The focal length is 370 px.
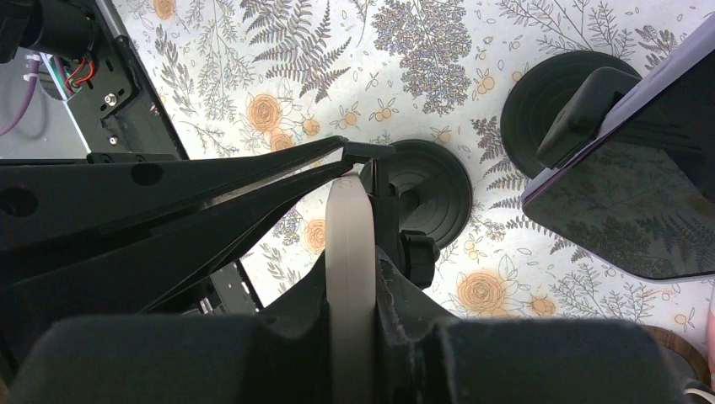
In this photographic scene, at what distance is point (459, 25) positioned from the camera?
1.058 ft

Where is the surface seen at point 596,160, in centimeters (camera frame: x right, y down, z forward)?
(7.9, -1.5, 12.1)

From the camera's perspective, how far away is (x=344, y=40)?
1.162 ft

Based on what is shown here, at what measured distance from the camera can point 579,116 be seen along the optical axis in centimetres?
11.4

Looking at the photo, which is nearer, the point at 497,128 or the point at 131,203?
the point at 131,203

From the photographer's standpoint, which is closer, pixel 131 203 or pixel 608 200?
pixel 131 203

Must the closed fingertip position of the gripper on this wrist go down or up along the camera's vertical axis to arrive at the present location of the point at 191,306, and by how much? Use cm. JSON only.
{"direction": "down", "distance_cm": 2.7}

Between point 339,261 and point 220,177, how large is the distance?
2.60 inches

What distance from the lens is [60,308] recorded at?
0.290 ft

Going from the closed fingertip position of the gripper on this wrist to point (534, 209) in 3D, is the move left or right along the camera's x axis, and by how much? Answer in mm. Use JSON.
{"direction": "right", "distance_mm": 86}

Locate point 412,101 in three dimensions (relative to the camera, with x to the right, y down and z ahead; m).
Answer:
(0.049, -0.099, 0.344)

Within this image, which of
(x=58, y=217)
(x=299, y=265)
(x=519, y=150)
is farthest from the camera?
(x=299, y=265)

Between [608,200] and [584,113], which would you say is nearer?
[584,113]

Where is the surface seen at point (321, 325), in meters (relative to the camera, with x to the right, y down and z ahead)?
(-0.008, 0.023, 0.071)

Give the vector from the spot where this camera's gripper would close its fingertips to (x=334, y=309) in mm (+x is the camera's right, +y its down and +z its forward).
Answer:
(-5, 6, -64)

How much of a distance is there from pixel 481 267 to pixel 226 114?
1.034 ft

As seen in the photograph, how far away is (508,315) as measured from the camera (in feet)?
1.14

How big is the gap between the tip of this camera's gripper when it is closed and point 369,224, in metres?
0.06

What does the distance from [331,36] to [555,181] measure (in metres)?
0.28

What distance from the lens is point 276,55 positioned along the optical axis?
377 mm

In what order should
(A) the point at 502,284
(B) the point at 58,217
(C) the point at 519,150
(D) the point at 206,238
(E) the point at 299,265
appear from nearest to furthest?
1. (B) the point at 58,217
2. (D) the point at 206,238
3. (C) the point at 519,150
4. (A) the point at 502,284
5. (E) the point at 299,265

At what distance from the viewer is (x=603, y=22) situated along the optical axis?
29.1cm

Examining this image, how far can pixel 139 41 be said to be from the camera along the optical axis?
1.392 ft

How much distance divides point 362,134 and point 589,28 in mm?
211

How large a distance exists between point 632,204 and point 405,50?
0.853 ft

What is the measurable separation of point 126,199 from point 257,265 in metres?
0.33

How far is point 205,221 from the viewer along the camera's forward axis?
123 millimetres
